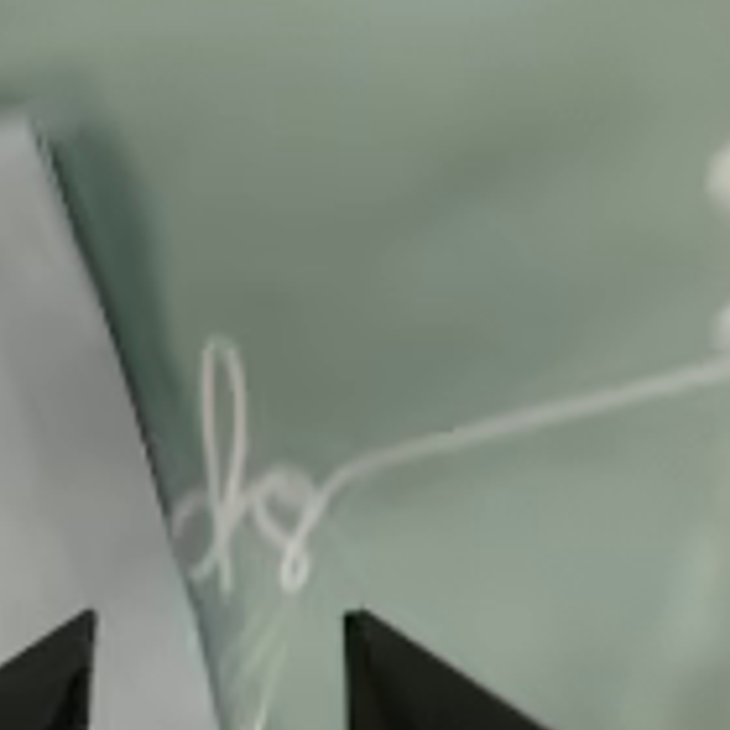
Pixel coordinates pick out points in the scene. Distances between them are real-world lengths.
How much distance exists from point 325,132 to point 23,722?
0.098 m

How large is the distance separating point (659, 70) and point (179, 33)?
2.78 inches

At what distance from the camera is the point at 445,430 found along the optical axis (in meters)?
0.196

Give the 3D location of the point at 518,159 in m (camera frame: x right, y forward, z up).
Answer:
(0.022, 0.180, 0.030)

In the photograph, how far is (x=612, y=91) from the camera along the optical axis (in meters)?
0.175

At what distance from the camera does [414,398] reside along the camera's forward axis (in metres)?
0.196

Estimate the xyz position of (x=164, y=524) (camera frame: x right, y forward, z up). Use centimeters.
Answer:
(-3.7, 21.6, -2.9)

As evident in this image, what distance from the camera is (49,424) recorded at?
0.211 metres

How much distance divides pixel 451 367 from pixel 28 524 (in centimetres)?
8.8

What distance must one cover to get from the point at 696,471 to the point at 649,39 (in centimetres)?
6.4

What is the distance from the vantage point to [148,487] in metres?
0.213

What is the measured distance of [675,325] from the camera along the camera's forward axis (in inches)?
7.21

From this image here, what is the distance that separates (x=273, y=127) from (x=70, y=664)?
8.7 cm

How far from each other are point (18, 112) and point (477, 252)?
79 mm

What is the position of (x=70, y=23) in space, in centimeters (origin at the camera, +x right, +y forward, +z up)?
(-4.7, 18.9, 5.5)

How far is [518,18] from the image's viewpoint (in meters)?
0.174

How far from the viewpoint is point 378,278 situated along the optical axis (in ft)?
0.627

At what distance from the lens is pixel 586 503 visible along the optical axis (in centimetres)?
19.5
